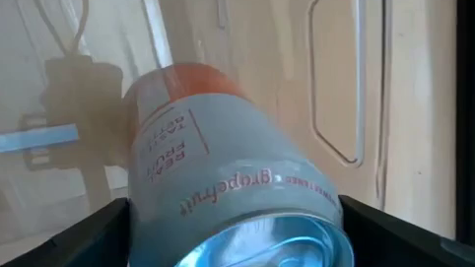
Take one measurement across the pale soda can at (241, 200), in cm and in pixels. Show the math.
Physical size ≈ 5.8 cm
Edges: (132, 204), (337, 198)
Size in the image = sqrt((337 - 132)^2 + (204 - 198)^2) = 205 px
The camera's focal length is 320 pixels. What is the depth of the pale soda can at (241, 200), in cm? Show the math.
Distance = focal length * physical size / size in the image = 320 * 5.8 / 205 = 9.1 cm
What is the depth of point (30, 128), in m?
0.18
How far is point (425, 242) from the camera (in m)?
0.07
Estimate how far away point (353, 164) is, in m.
0.26
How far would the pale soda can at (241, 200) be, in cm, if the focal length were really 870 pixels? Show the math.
Distance = focal length * physical size / size in the image = 870 * 5.8 / 205 = 24.6 cm
